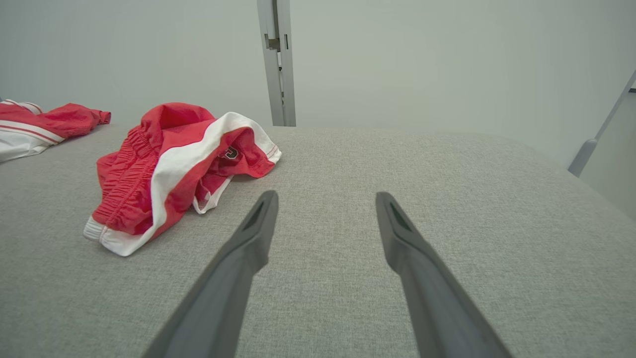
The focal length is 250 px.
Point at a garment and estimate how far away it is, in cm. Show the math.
Location: (184, 152)
Edges: (89, 218), (246, 117)
Apparent span = √((246 - 89)² + (218 - 117)²) = 187 px
Physical span ≈ 17.4 cm
Distance = focal length · physical span / apparent span = 250 · 17.4 / 187 = 23.3 cm
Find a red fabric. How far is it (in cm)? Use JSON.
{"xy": [71, 120], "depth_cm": 44.0}
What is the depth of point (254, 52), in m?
0.671
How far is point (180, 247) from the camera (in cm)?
22.3
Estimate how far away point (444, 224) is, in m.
0.245
